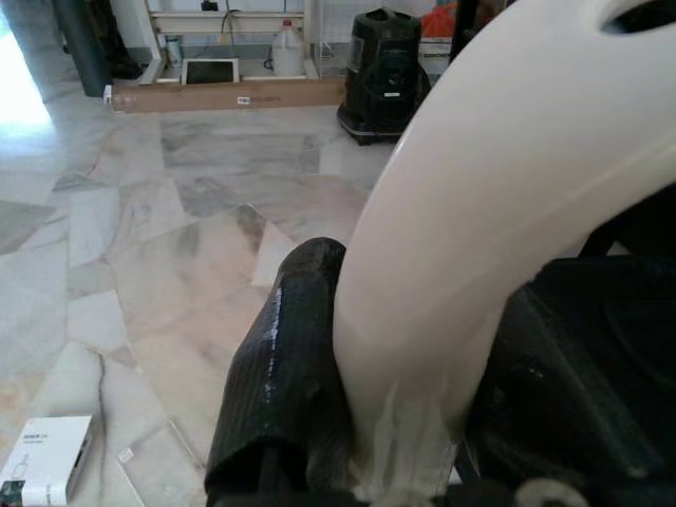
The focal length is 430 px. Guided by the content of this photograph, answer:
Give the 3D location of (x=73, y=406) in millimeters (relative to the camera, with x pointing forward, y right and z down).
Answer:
(796, -493, 296)

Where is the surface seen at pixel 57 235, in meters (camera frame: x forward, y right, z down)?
(1.148, -0.754, -0.035)

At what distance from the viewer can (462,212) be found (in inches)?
2.92

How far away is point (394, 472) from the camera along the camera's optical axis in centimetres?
7.2

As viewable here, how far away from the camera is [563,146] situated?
0.065m

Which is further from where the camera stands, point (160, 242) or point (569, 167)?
point (160, 242)

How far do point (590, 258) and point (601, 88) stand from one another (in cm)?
89.1

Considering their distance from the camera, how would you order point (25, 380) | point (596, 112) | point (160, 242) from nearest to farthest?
point (596, 112), point (25, 380), point (160, 242)

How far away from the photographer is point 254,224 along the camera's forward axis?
1.208 meters

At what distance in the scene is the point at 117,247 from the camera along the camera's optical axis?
111.9 centimetres

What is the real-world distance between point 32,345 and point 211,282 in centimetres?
38.2

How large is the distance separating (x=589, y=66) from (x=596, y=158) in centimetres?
1.3

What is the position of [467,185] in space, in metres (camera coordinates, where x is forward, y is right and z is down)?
(0.072, 0.022, -0.011)

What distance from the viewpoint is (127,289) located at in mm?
1010

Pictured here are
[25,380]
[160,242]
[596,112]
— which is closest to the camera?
[596,112]

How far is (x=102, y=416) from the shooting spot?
78.2cm

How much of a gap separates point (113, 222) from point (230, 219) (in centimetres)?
32.5

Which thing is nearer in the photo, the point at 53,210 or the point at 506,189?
the point at 506,189

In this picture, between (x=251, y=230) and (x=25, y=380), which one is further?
(x=251, y=230)

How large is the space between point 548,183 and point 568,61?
0.018m

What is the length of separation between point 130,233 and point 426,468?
1.234 metres

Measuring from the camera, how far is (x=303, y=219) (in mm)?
1233

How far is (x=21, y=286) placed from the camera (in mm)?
1006
